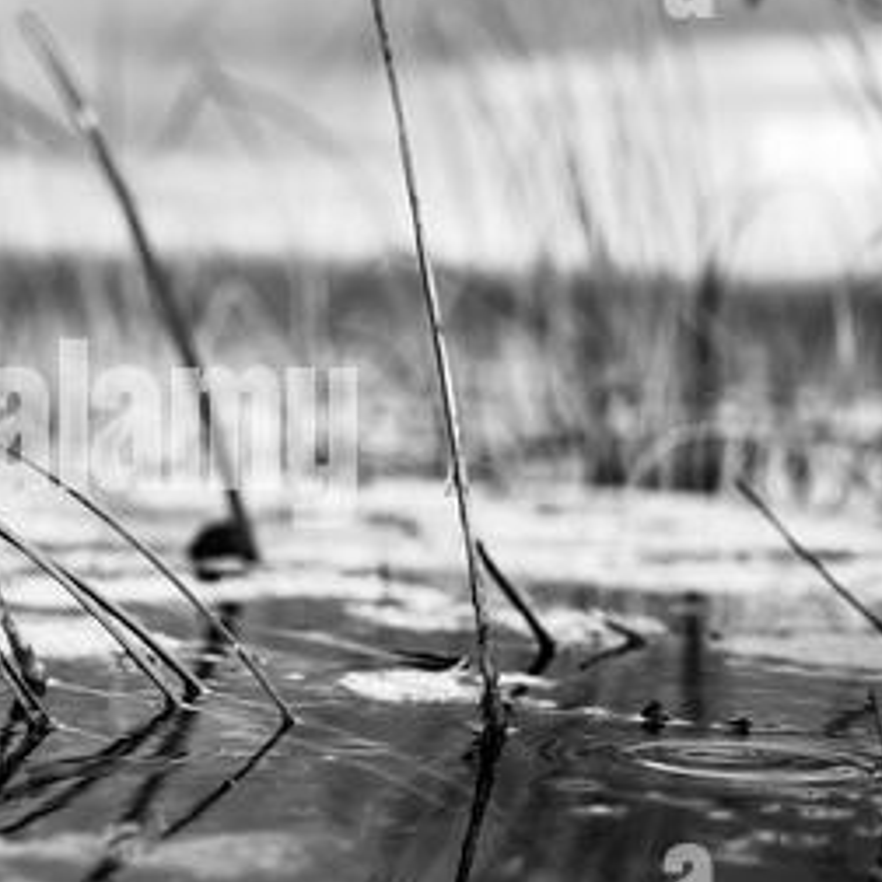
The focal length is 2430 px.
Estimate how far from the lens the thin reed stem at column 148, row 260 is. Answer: Roughly 5.6 ft
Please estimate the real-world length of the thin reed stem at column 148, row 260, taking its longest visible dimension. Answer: Roughly 1.4 ft
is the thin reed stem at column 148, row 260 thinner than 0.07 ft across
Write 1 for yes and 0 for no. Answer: 1
